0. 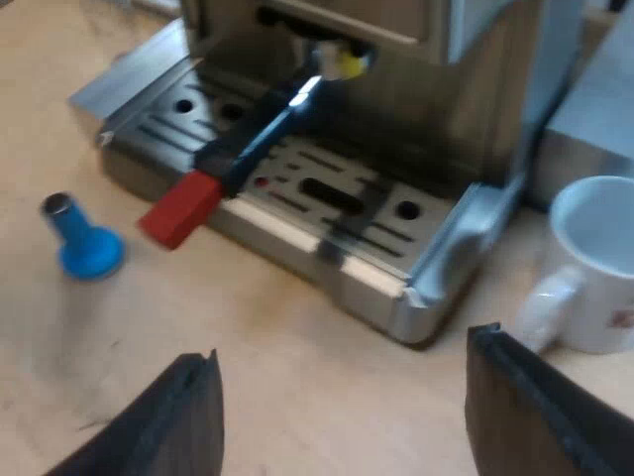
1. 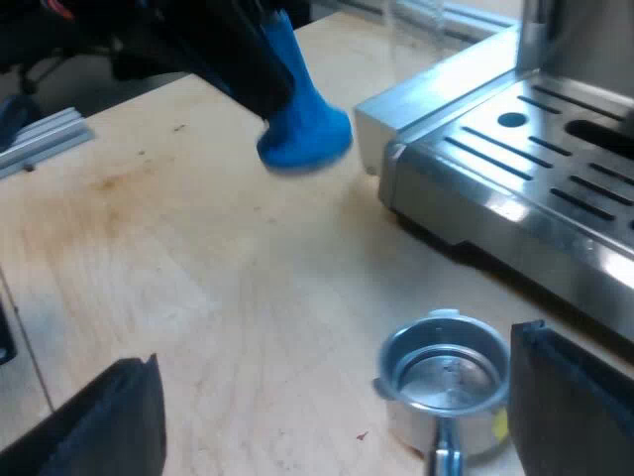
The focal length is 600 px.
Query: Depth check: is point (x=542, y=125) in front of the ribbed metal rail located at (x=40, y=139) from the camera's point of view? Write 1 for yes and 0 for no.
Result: 1
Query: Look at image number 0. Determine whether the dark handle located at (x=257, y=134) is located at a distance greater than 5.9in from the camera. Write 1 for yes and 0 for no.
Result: 1
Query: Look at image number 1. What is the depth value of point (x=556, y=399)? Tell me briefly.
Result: Maybe 3.7in.
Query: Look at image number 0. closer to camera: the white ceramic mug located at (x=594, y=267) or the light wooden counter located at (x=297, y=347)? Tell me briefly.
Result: It looks like the white ceramic mug is nearer.
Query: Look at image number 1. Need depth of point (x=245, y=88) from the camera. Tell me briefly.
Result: That's 10.9in.
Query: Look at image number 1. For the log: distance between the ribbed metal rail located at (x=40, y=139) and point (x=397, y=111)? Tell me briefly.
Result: About 13.3in, straight-line.
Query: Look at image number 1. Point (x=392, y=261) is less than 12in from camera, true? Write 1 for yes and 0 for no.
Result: 0
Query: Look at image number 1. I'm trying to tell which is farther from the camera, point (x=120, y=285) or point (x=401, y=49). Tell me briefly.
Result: Point (x=401, y=49), by depth.
